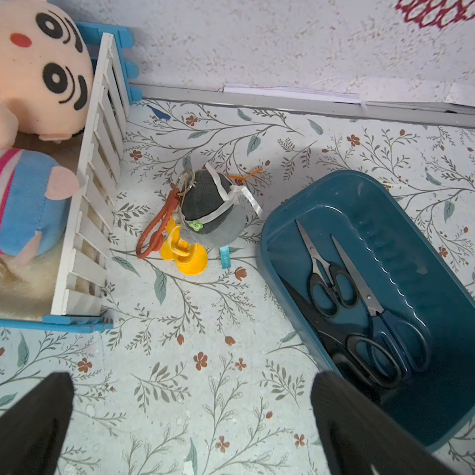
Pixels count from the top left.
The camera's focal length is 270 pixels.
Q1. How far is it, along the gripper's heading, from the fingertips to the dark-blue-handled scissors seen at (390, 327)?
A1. 16.3 cm

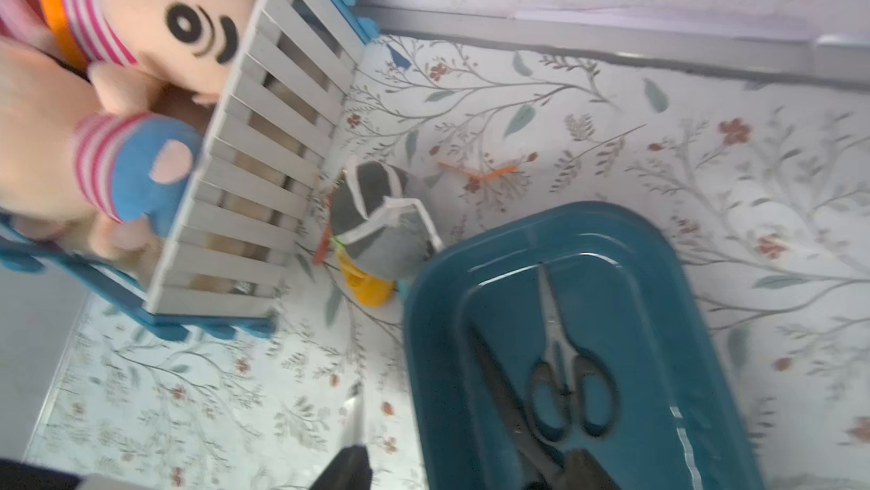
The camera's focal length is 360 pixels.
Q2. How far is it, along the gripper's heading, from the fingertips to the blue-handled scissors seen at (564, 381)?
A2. 13.5 cm

